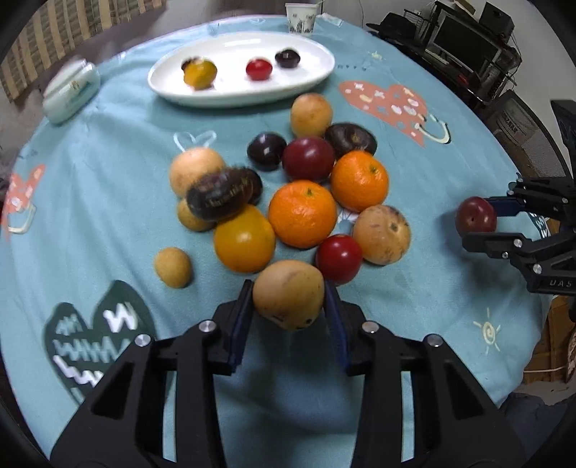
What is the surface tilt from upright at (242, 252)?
approx. 56°
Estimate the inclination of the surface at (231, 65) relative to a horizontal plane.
approx. 1°
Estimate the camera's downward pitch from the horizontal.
approx. 66°
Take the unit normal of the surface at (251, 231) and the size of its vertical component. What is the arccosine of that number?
approx. 16°
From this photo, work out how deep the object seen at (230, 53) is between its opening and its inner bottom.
approx. 3.0 cm
